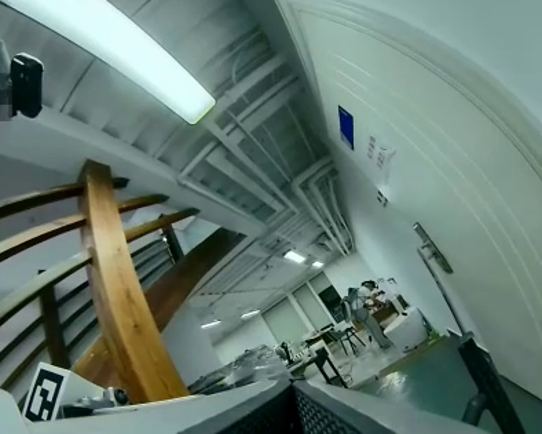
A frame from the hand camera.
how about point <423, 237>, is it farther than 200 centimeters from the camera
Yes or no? No.
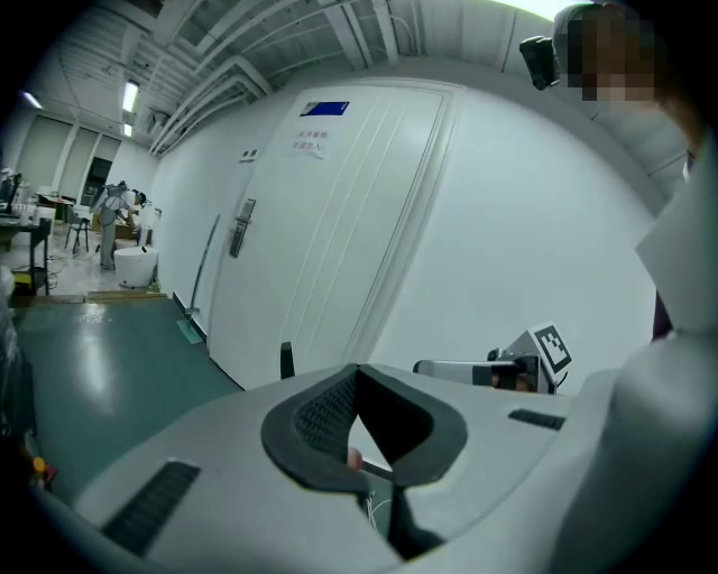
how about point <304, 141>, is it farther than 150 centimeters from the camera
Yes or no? No.
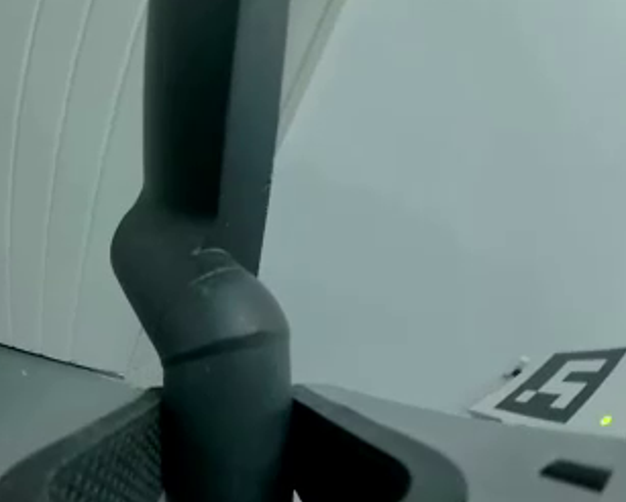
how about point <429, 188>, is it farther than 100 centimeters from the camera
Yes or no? No.
